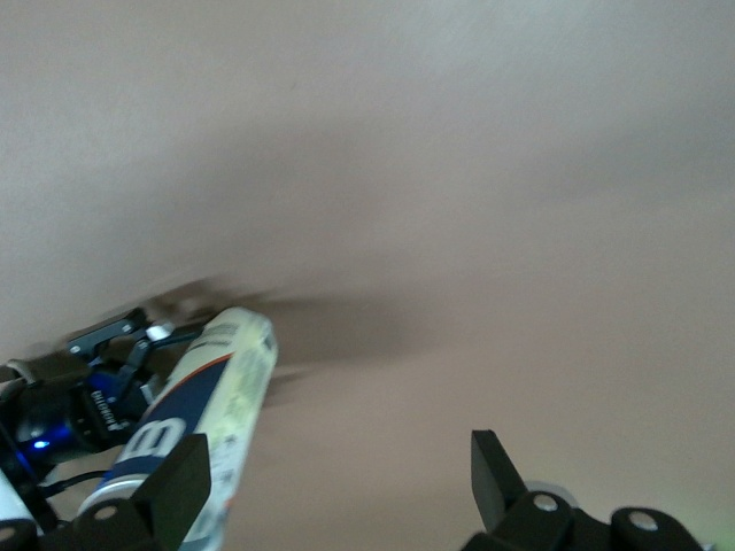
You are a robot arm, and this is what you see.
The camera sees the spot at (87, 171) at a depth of 14.3 inches.
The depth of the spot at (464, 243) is 15.6 inches.
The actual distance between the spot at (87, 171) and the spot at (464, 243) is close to 12.8 inches.
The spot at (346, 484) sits 20.2 inches from the camera.
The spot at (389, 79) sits 13.5 inches from the camera.
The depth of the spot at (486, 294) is 16.4 inches.
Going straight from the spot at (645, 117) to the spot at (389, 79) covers 8.3 inches.
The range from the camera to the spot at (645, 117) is 14.0 inches.
